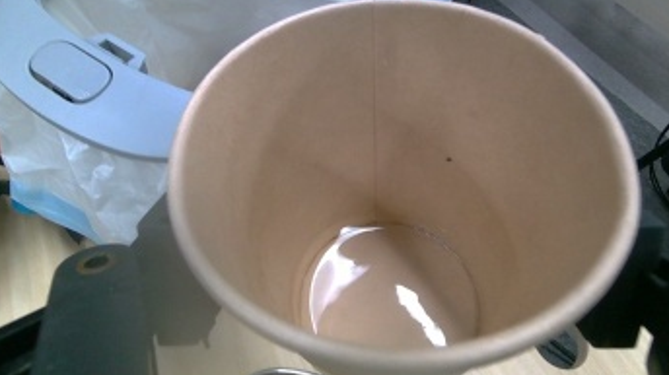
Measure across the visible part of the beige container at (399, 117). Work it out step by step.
Actual span: about 7.0 cm
Edges: (170, 189), (636, 189)
Apparent span = 636 - 170 = 466 px
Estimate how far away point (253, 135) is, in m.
0.091
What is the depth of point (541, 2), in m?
1.722
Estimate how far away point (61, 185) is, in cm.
22.7
